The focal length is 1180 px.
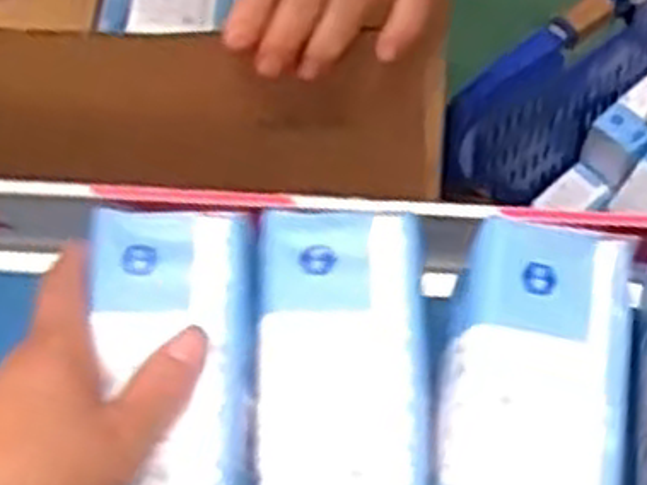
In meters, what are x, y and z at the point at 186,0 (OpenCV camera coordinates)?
(-0.084, -0.149, 0.739)

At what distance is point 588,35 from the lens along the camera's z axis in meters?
1.190

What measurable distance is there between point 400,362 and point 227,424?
69 millimetres

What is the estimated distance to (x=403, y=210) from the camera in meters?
0.477

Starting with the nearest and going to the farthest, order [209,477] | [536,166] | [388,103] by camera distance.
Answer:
1. [209,477]
2. [388,103]
3. [536,166]

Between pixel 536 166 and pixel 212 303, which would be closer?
pixel 212 303

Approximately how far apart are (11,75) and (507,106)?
2.314ft

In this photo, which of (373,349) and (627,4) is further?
(627,4)

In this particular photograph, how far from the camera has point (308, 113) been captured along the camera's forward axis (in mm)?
582

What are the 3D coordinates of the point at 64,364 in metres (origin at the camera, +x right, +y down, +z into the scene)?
(-0.093, 0.044, 0.429)

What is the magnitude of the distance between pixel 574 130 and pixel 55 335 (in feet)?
3.252

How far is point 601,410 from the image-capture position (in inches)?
17.20

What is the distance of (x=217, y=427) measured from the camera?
0.441 metres

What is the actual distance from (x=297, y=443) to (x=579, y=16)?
2.734ft

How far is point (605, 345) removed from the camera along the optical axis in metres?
0.444

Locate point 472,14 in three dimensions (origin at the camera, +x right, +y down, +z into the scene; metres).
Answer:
(0.188, -0.289, 1.494)

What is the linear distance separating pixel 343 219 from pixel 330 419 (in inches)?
3.19

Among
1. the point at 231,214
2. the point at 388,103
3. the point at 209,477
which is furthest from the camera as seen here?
the point at 388,103

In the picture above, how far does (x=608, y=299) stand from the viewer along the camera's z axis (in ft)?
1.477

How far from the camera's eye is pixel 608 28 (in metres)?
1.213

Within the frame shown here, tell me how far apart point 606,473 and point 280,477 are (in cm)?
12.1

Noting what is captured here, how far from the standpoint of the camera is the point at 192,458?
1.419 ft

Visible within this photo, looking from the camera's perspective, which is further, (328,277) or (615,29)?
(615,29)
